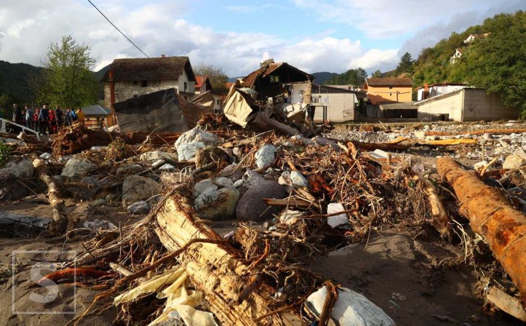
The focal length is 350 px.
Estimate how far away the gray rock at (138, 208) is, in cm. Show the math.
Edges: (126, 208), (151, 207)
Physical size ~ 36.3 cm
Size in the image = sqrt((151 - 126)**2 + (208 - 207)**2) = 25 px
Distance from the camera = focal length * physical size / size in the image = 350 * 36.3 / 25 = 508.2 cm
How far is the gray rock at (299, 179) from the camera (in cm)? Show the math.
Edges: (290, 178), (306, 178)
Physical size ~ 23.2 cm
Size in the image = 306 - 290 = 16 px
Distance from the camera = focal length * physical size / size in the image = 350 * 23.2 / 16 = 507.5 cm
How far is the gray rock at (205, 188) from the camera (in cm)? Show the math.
Edges: (192, 192), (217, 186)
Physical size ~ 37.3 cm
Size in the image = sqrt((217 - 192)**2 + (192 - 186)**2) = 26 px
Distance from the camera = focal length * physical size / size in the image = 350 * 37.3 / 26 = 502.1 cm
